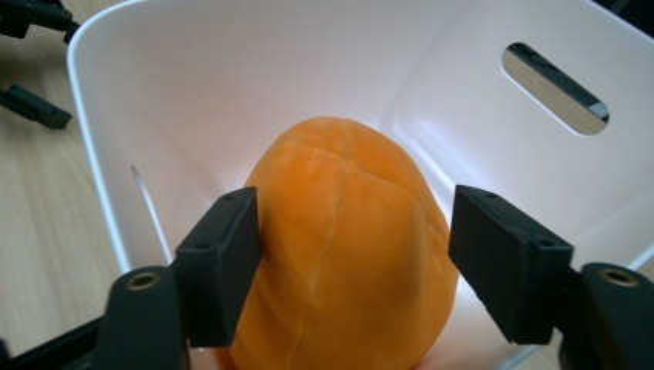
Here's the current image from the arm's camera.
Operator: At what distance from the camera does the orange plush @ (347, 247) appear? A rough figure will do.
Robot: 0.09 meters
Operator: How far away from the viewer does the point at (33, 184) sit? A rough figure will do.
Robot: 0.25 meters
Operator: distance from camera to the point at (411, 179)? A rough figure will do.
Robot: 0.10 meters
